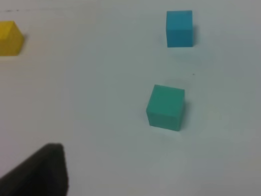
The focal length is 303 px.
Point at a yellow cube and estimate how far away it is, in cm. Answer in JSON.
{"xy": [9, 38], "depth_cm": 47.9}
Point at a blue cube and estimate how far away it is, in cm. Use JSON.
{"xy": [179, 28], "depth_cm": 45.0}
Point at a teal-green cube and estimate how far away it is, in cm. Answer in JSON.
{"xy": [165, 107], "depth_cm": 36.4}
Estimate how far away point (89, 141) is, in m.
0.39
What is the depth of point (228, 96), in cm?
42.2
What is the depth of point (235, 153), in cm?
37.1
